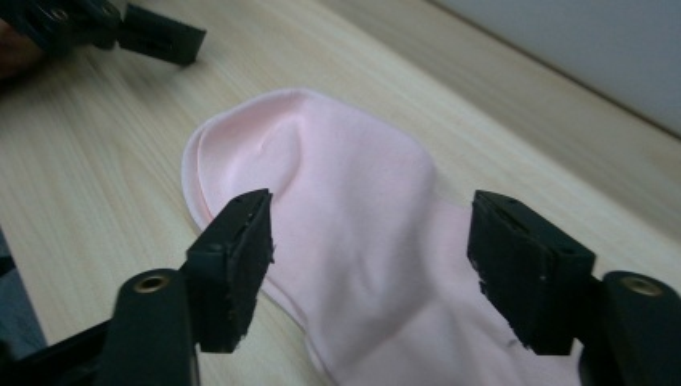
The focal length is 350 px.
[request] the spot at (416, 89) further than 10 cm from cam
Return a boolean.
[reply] true
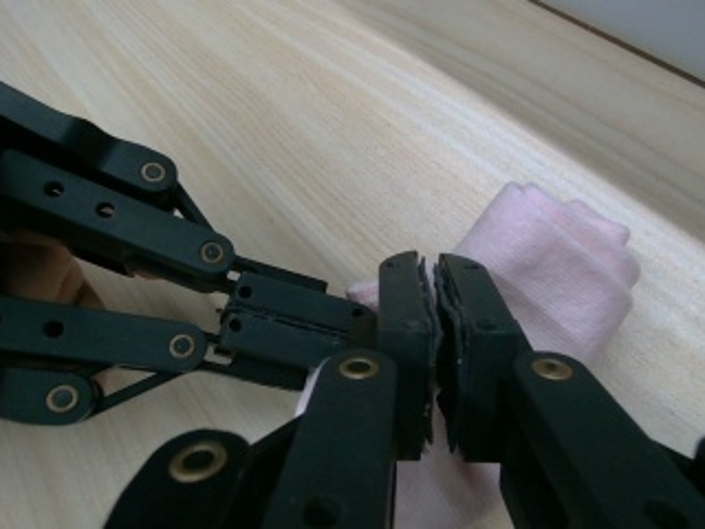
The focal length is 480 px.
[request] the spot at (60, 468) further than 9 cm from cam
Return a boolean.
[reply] true
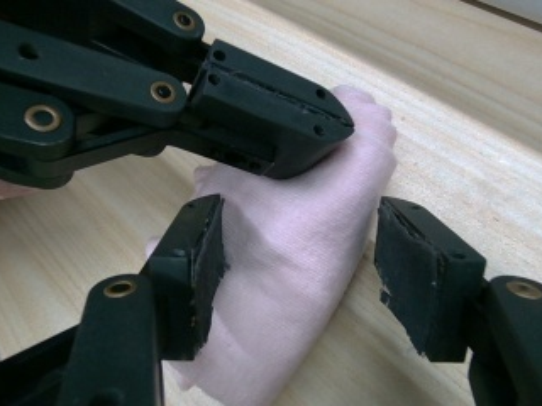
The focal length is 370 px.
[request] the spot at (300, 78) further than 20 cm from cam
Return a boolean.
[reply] false
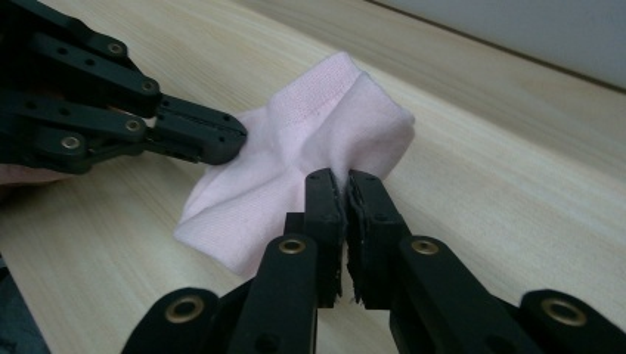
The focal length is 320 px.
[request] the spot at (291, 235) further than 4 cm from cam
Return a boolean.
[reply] true
